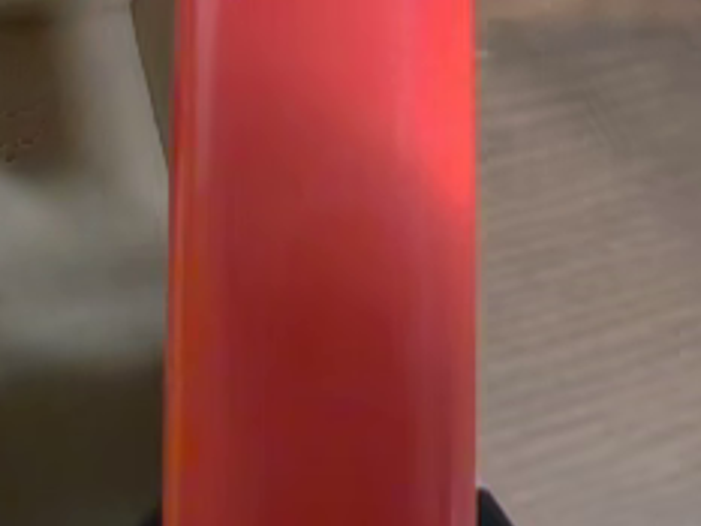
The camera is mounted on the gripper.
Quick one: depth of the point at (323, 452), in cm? Roughly 6.5 cm.
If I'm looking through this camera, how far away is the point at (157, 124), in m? The depth is 0.217 m.
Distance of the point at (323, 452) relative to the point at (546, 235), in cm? I get 20.2 cm.
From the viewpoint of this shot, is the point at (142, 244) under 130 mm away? no
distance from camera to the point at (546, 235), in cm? The point at (546, 235) sits about 25.9 cm away.
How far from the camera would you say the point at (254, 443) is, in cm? Maybe 6.5 cm.
